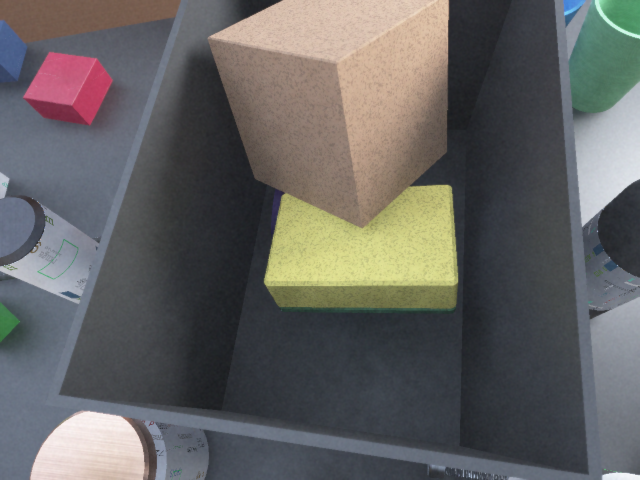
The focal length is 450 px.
| less depth (the block at (68,88) vs the can at (44,248)) | can |
| the sponge at (367,258)/the box at (339,98) farther from lens | sponge |
| the spot at pixel (34,103) z-depth (metres) | 0.487 |
| distance the box at (339,98) to the sponge at (367,258) (metres) | 0.092 |
| camera range to the spot at pixel (488,251) (metres) | 0.315 |
| farther one between the spot at pixel (81,85) and the spot at pixel (142,473) | spot at pixel (81,85) |
| the block at (68,88) to the can at (44,248) dist (metres) | 0.249 |
| point-to-point distance the spot at pixel (142,473)–the spot at pixel (631,361) (metres) | 0.369 |
